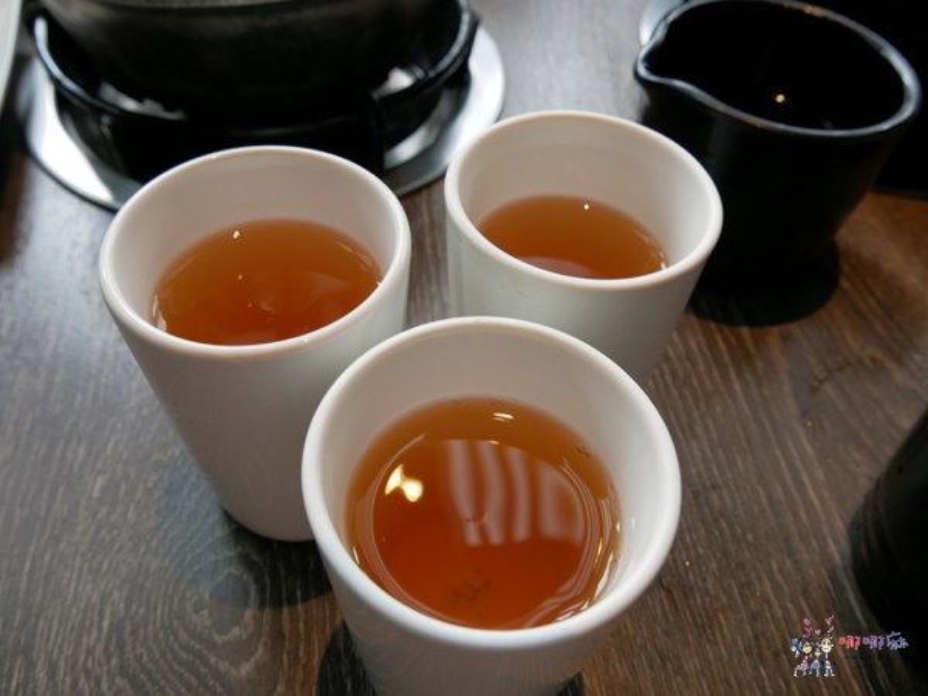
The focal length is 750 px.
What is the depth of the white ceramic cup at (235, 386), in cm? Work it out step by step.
Endpoints: (258, 147), (260, 535)
Real span ≈ 11.7 cm
Span in the image = √((260 − 258)² + (535 − 147)²) = 388 px
Distance = focal length × real span / span in the image = 750 × 11.7 / 388 = 22.6 cm
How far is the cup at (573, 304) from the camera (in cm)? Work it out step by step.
Endpoints: (444, 178), (703, 270)
Real span ≈ 9.0 cm
Span in the image = √((703 − 444)² + (270 − 178)²) = 275 px
Distance = focal length × real span / span in the image = 750 × 9.0 / 275 = 24.5 cm
